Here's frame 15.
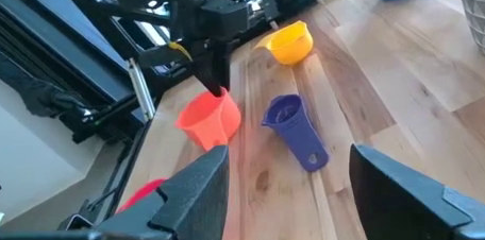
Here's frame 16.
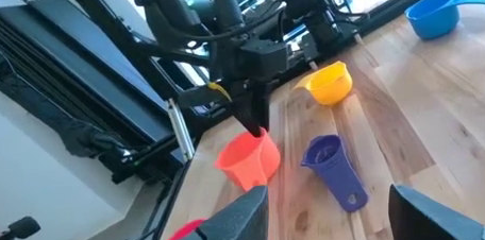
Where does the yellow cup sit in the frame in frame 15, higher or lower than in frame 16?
higher
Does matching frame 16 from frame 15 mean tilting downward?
no
